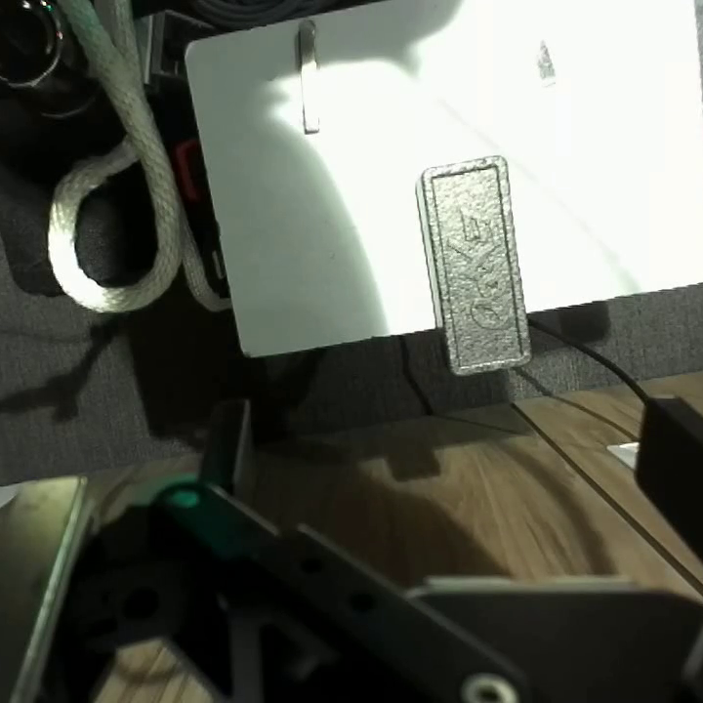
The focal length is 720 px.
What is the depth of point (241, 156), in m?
0.447
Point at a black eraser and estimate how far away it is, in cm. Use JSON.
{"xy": [477, 269], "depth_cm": 44.1}
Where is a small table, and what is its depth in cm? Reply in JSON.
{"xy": [301, 234], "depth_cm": 45.0}
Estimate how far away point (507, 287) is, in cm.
44.1
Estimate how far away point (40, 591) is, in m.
0.089
